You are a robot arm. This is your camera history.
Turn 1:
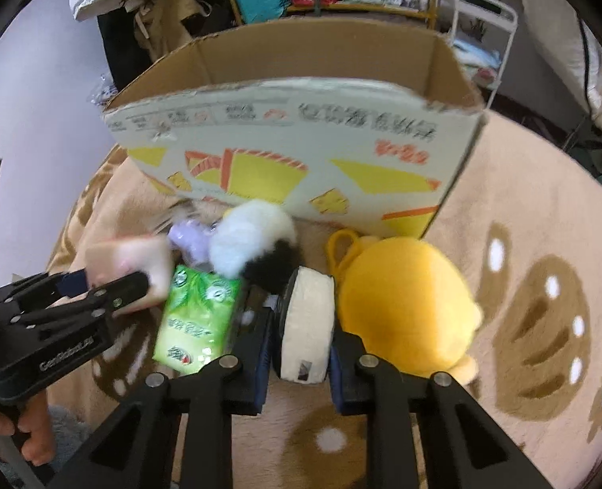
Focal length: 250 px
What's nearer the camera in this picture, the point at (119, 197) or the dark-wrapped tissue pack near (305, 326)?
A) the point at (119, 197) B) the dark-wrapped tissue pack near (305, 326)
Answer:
B) the dark-wrapped tissue pack near (305, 326)
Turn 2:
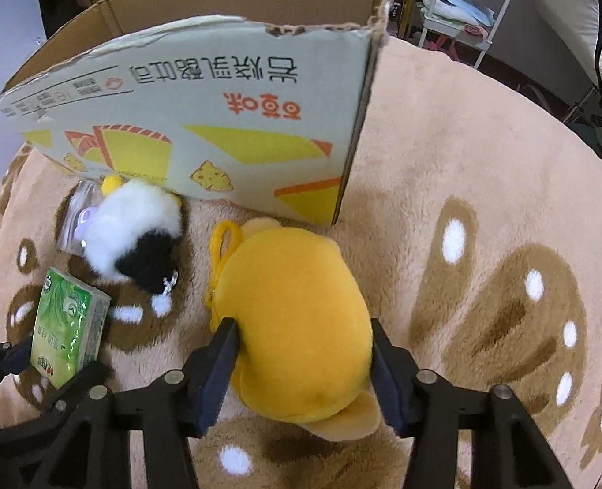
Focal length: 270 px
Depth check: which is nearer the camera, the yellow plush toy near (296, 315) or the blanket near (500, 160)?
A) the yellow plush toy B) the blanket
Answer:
A) the yellow plush toy
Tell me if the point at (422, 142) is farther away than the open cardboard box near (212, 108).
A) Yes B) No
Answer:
A) Yes
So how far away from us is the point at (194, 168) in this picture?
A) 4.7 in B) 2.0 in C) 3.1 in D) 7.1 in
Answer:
A) 4.7 in
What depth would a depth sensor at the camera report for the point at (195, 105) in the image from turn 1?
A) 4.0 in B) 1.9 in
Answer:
A) 4.0 in
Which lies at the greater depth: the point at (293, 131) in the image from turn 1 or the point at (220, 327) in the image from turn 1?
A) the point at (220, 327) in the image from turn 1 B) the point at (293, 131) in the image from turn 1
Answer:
A) the point at (220, 327) in the image from turn 1
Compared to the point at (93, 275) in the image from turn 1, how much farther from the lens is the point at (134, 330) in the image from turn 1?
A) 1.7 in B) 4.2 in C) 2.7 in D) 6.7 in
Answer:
A) 1.7 in
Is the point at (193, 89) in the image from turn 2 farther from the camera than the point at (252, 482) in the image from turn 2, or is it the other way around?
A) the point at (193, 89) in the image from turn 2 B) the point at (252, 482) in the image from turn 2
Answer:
B) the point at (252, 482) in the image from turn 2
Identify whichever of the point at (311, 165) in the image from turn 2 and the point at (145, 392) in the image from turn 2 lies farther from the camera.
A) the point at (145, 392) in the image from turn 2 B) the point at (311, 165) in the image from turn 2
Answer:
B) the point at (311, 165) in the image from turn 2
